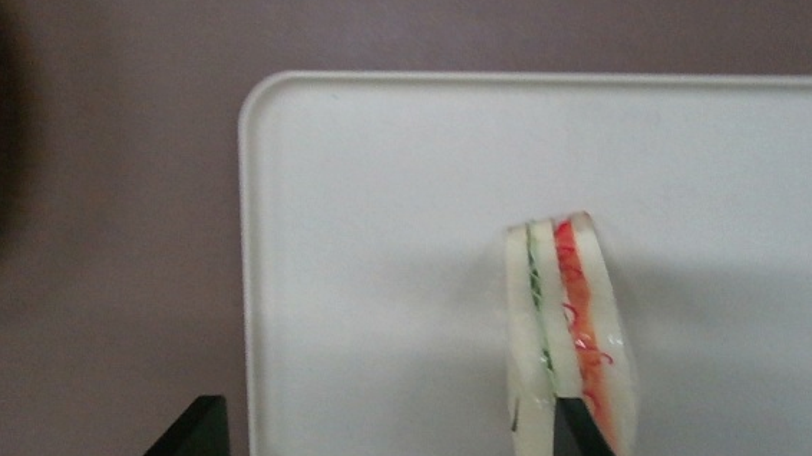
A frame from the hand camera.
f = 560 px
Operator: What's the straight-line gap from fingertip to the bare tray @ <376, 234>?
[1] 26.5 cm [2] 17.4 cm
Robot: [2] 17.4 cm
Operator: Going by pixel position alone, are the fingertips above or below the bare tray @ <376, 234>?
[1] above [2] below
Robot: [2] below
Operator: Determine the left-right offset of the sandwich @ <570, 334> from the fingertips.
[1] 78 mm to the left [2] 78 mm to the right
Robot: [2] 78 mm to the right
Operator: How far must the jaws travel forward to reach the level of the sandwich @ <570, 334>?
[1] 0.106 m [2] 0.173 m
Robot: [1] 0.106 m
